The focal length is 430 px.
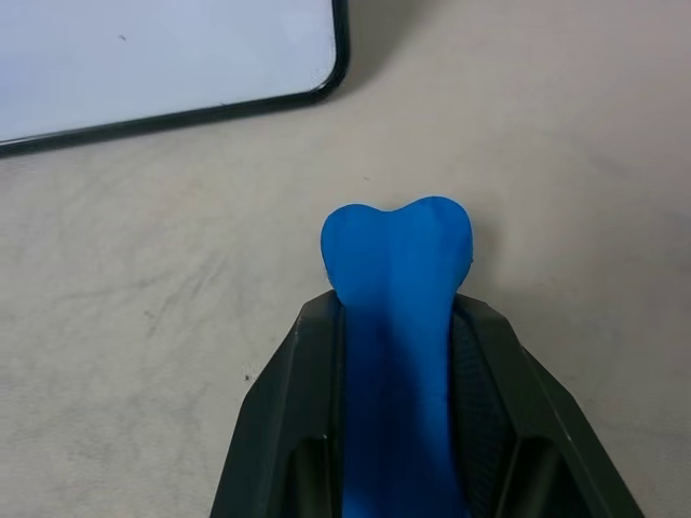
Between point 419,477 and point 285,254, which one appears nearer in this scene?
point 419,477

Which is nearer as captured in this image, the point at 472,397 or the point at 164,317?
the point at 472,397

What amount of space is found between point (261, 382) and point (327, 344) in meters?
0.012

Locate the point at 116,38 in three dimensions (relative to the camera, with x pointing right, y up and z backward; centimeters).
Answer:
(-5.8, 5.7, -10.9)

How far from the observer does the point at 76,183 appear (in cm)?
12.2

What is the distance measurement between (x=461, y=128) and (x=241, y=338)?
87 mm

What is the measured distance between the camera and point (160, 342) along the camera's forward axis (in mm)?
109

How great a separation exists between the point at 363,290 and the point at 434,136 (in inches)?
2.43

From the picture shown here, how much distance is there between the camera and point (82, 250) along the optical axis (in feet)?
0.383

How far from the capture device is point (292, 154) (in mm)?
125

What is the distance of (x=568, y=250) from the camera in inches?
4.41

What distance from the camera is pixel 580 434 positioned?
6.1cm

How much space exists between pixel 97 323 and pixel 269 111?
7.6 centimetres

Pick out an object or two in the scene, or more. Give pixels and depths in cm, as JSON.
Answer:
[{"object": "soft blue eraser", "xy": [398, 325], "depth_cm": 8.5}]

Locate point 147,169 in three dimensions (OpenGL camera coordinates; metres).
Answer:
(-0.056, 0.026, -0.124)

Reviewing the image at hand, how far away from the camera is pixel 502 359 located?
2.69 inches

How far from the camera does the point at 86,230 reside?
0.389 ft

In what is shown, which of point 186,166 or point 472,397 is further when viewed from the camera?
point 186,166
